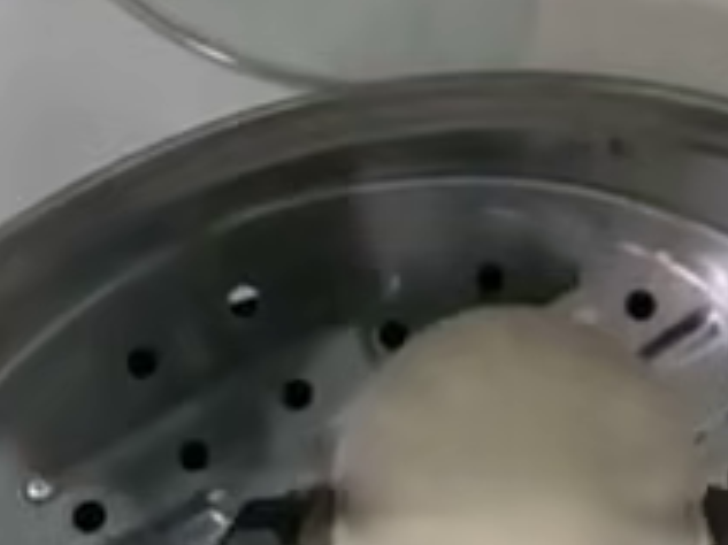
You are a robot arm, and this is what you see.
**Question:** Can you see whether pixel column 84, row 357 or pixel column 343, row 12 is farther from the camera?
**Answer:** pixel column 343, row 12

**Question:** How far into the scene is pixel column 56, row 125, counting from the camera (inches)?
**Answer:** 16.1 inches

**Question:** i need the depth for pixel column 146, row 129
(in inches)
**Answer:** 16.2 inches

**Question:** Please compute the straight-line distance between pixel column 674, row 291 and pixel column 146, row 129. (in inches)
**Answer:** 8.5 inches

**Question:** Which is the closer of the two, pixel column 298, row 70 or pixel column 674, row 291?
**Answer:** pixel column 674, row 291

